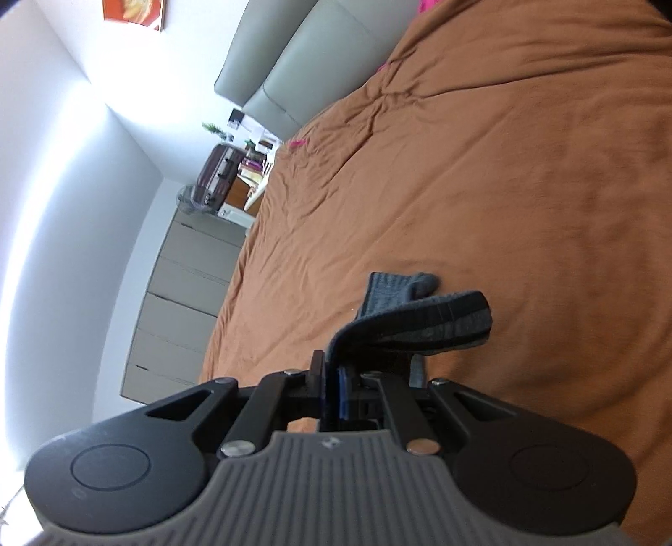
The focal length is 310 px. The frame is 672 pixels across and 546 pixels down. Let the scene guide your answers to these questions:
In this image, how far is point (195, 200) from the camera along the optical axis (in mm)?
2409

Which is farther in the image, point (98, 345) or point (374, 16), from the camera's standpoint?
point (98, 345)

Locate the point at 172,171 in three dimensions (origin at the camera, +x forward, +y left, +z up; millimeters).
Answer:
(2913, 1825, 1197)

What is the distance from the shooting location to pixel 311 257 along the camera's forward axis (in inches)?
25.93

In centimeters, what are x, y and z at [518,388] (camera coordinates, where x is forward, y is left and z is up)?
(21.1, -14.4, -8.6)

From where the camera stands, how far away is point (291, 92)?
3.460ft

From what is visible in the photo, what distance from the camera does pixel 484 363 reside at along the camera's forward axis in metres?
0.25

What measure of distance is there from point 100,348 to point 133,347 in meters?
0.46

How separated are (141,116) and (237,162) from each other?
0.95 metres

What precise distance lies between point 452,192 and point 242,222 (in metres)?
2.32

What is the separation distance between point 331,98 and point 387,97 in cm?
49.2

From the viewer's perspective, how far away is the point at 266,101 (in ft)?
3.90

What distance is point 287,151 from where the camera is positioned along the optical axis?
4.126 feet

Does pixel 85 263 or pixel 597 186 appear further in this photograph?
pixel 85 263

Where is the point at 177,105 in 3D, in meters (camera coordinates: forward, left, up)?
(1.643, 1.089, 1.181)

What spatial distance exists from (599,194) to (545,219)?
5.9cm

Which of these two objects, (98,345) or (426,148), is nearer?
(426,148)

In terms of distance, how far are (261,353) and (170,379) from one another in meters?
3.34

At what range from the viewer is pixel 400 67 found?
51.5 centimetres

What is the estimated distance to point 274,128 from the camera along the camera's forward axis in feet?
4.42

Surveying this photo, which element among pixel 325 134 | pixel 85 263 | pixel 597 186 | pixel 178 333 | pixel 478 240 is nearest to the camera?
pixel 597 186

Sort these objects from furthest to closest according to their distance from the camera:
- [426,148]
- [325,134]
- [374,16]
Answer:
1. [325,134]
2. [374,16]
3. [426,148]

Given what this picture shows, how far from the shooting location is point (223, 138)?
6.564 feet
